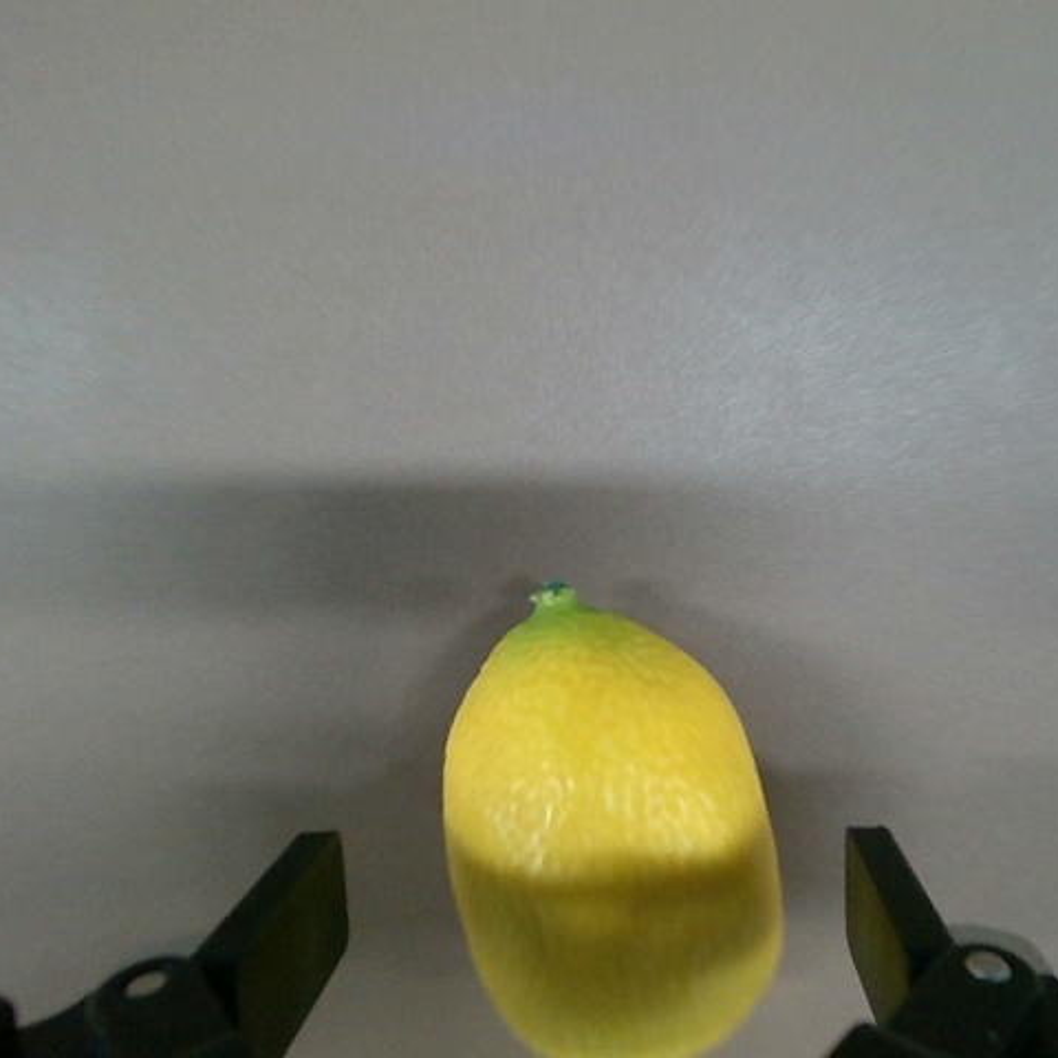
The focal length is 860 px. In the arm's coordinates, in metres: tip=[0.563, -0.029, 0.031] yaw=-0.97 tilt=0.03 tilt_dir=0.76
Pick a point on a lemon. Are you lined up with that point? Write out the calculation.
Lemon: pixel (616, 838)
Going straight down, the gripper lands at: (597, 842)
Offset right in the image: about 0.005 m
Offset up in the image: about 0.014 m
Image right, in the arm's axes = (cos(yaw), sin(yaw)) = (cos(-0.97), sin(-0.97)) = (0.565, -0.825)
Image up, in the arm's axes = (-sin(yaw), cos(yaw)) = (0.825, 0.565)
Move = offset right * image right + offset up * image up = 0.005 * (0.565, -0.825) + 0.014 * (0.825, 0.565) = (0.014, 0.004) m
Target = tip + move = (0.563, -0.029) + (0.014, 0.004) = (0.577, -0.025) m
Distance to move = sqrt(0.014^2 + 0.004^2) = 0.015 m
Lined up (within 0.02 m)? 0.015 < 0.02, so yes
